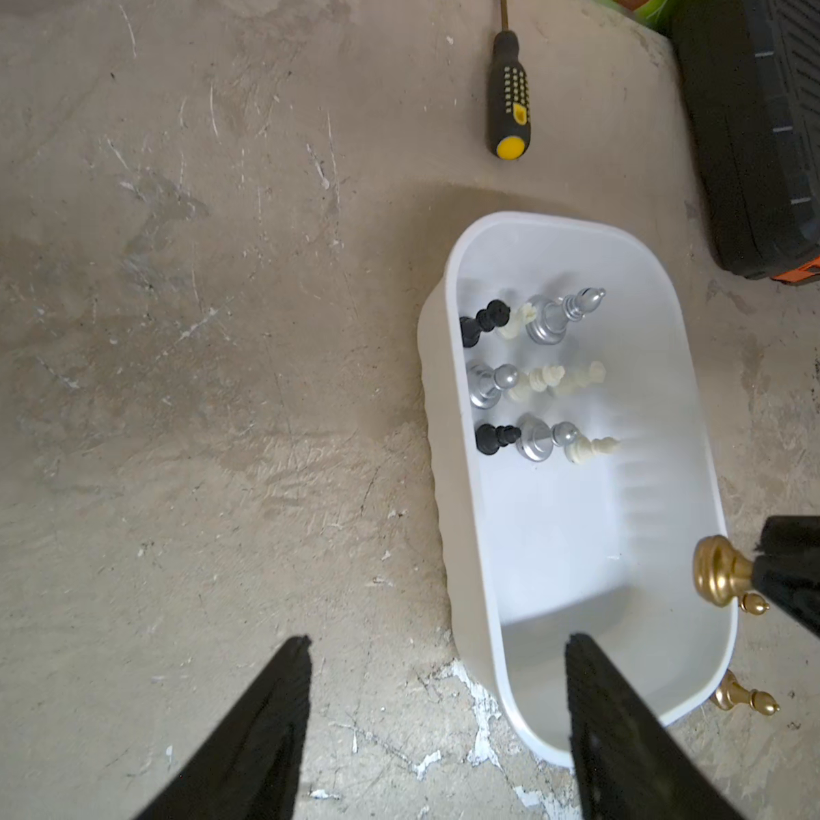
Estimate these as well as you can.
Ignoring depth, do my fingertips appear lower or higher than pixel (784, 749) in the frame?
Higher.
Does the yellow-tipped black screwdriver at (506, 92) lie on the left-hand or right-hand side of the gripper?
Right.
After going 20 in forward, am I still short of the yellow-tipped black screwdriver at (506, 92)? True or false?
False.
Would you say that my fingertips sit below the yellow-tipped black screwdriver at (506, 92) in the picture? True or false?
True.
